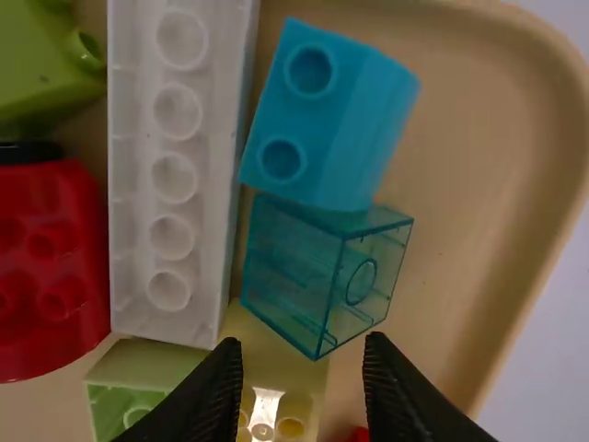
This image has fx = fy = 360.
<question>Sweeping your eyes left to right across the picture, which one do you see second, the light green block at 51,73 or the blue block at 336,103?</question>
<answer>the blue block</answer>
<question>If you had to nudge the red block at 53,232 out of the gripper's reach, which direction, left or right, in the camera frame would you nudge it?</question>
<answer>left</answer>
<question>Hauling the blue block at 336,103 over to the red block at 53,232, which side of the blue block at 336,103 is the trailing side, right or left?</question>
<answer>right</answer>
